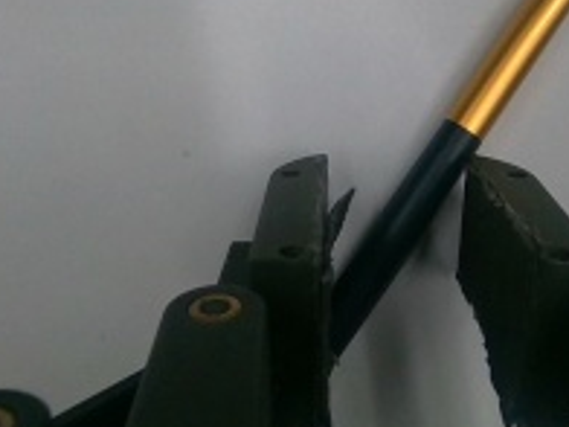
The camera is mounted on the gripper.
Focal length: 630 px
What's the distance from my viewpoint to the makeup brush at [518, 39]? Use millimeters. 108 mm or so.
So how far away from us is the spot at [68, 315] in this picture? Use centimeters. About 12.0 cm.
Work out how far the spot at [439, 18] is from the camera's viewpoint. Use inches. Looks like 4.3 in.
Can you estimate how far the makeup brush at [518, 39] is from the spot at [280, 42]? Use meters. I'd say 0.043 m.
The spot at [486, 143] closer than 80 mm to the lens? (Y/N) N
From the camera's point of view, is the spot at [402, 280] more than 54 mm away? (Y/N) Y
